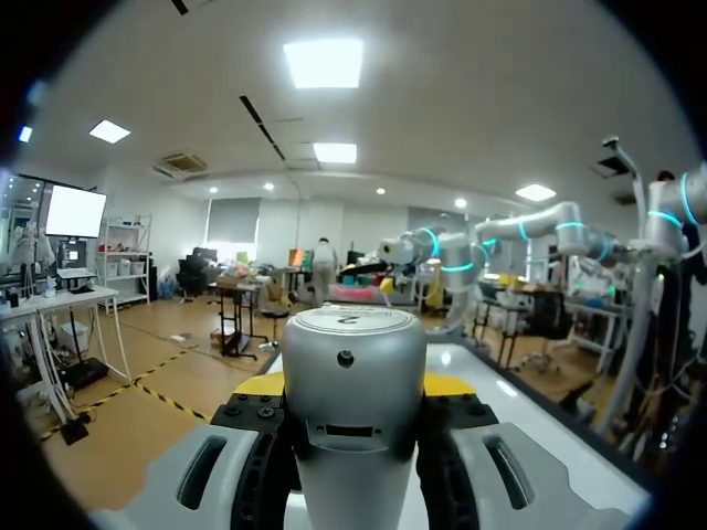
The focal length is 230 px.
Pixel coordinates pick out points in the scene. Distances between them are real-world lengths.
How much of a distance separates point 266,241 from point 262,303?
5.670ft

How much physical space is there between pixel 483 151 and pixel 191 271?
5742 millimetres

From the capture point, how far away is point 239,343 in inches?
91.79

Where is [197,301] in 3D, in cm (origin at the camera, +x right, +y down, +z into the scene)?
(-334.4, 59.3, 398.5)

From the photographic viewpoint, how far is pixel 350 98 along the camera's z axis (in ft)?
6.083

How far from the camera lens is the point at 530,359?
7.268ft

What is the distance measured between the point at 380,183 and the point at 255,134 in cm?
245.2

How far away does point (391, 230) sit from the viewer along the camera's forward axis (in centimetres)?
491.9

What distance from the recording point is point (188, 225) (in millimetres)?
4346

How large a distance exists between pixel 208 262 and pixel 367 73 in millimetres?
4882

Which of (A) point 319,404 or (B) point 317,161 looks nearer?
(A) point 319,404

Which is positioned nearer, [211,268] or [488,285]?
[488,285]

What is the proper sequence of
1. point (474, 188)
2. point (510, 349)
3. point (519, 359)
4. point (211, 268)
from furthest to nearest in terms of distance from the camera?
point (211, 268)
point (474, 188)
point (519, 359)
point (510, 349)

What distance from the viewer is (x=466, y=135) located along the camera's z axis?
2237 mm

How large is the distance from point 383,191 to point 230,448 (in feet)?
15.912

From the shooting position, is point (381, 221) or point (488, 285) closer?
point (488, 285)

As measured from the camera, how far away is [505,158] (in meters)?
2.523

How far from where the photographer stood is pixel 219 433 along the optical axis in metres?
0.051

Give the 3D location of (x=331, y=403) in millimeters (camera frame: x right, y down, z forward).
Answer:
(-9, 42, 67)

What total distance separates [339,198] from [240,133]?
9.019 feet

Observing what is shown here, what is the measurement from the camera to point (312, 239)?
4.822 meters

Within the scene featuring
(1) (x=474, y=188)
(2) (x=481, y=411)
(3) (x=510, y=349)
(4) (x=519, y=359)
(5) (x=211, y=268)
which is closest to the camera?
(2) (x=481, y=411)

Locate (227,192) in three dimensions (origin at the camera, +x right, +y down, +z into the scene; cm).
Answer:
(-300.3, -183.8, 449.9)
